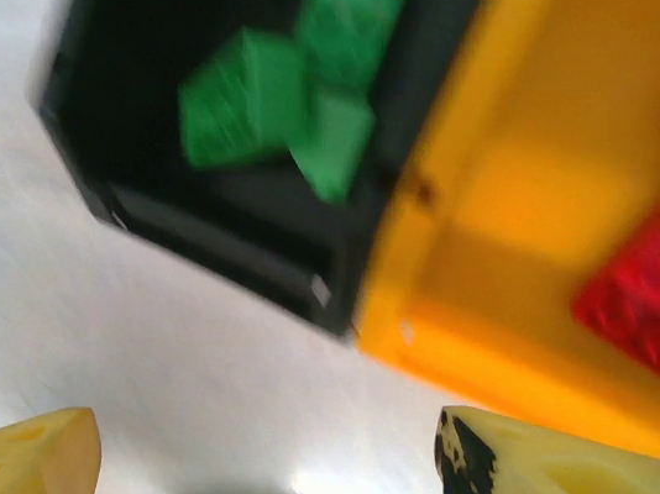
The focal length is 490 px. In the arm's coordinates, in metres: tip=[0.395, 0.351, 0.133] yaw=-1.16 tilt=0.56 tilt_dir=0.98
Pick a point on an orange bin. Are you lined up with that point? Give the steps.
Orange bin: pixel (512, 211)
Where the gripper would land: (354, 335)
Gap right in the image ≈ 0.058 m
Gap up in the image ≈ 0.049 m
Image right, in the arm's axes = (cos(yaw), sin(yaw)) = (cos(-1.16), sin(-1.16)) = (0.399, -0.917)
Image up, in the arm's axes = (-sin(yaw), cos(yaw)) = (0.917, 0.399)
Move = gap right * image right + gap up * image up = 0.058 * (0.399, -0.917) + 0.049 * (0.917, 0.399) = (0.068, -0.034) m
Target = tip + move = (0.395, 0.351) + (0.068, -0.034) = (0.463, 0.317) m
Length of the move = sqrt(0.068^2 + (-0.034)^2) = 0.076 m
Lined up (within 0.02 m)? 0.076 >= 0.02, so no
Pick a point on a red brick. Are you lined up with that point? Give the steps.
Red brick: pixel (626, 300)
Where the gripper would land: (354, 335)
Gap right in the image ≈ 0.088 m
Gap up in the image ≈ 0.019 m
Image right, in the arm's axes = (cos(yaw), sin(yaw)) = (cos(-1.16), sin(-1.16)) = (0.399, -0.917)
Image up, in the arm's axes = (-sin(yaw), cos(yaw)) = (0.917, 0.399)
Move = gap right * image right + gap up * image up = 0.088 * (0.399, -0.917) + 0.019 * (0.917, 0.399) = (0.053, -0.073) m
Target = tip + move = (0.395, 0.351) + (0.053, -0.073) = (0.448, 0.278) m
Length of the move = sqrt(0.053^2 + (-0.073)^2) = 0.090 m
Lined up (within 0.02 m)? 0.090 >= 0.02, so no
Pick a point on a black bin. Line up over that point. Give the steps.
Black bin: pixel (153, 199)
Where the gripper would land: (354, 335)
Gap right in the image ≈ -0.068 m
Gap up in the image ≈ 0.055 m
Image right, in the arm's axes = (cos(yaw), sin(yaw)) = (cos(-1.16), sin(-1.16)) = (0.399, -0.917)
Image up, in the arm's axes = (-sin(yaw), cos(yaw)) = (0.917, 0.399)
Move = gap right * image right + gap up * image up = -0.068 * (0.399, -0.917) + 0.055 * (0.917, 0.399) = (0.023, 0.084) m
Target = tip + move = (0.395, 0.351) + (0.023, 0.084) = (0.418, 0.435) m
Length of the move = sqrt(0.023^2 + 0.084^2) = 0.087 m
Lined up before the move (within 0.02 m)? 0.087 >= 0.02, so no
